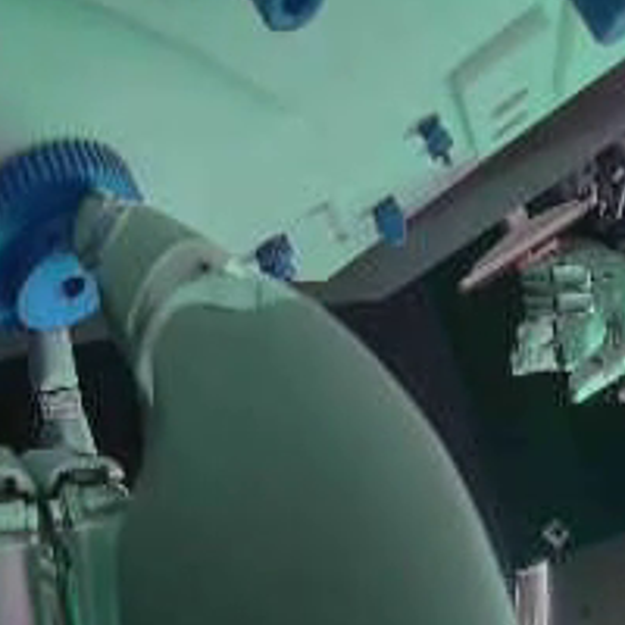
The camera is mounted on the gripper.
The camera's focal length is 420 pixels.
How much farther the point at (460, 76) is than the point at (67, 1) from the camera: 4.8 in.
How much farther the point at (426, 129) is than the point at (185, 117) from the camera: 4.0 in.
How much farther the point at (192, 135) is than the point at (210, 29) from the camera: 1.6 in.
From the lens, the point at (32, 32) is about 2.6 in away.
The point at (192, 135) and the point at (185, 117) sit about 0.4 in from each other.
